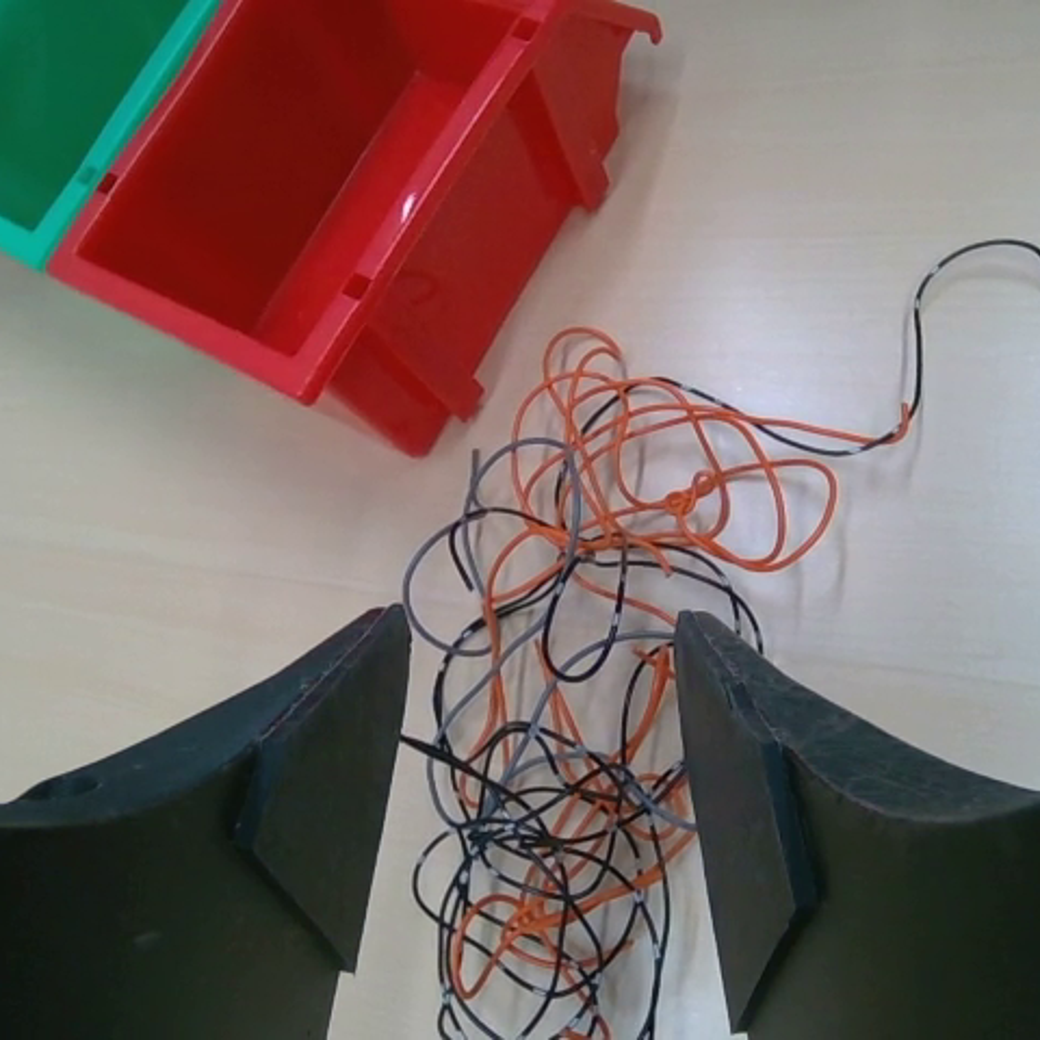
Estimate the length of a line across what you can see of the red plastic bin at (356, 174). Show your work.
True size ≈ 13.1 cm
Edges: (189, 63), (549, 244)
Apparent size = sqrt((549 - 189)^2 + (244 - 63)^2) = 403 px
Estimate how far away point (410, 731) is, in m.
0.273
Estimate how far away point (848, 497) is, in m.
0.255
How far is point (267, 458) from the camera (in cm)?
32.0
